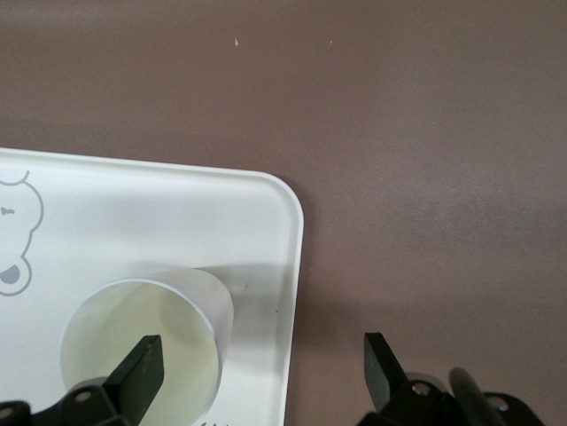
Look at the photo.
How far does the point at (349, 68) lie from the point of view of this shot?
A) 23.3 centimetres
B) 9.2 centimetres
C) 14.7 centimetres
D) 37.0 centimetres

A) 23.3 centimetres

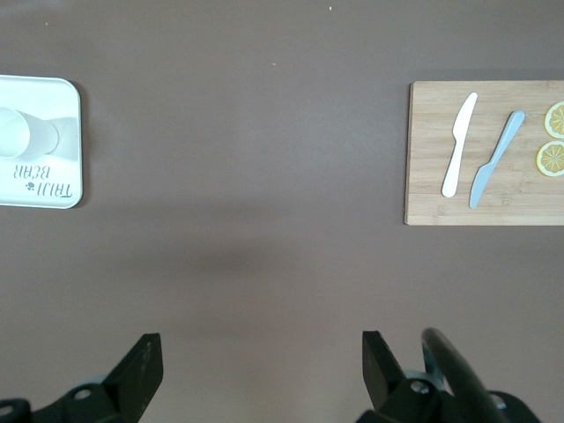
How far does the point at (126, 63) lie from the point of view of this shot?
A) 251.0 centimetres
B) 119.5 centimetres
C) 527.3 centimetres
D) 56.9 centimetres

D) 56.9 centimetres

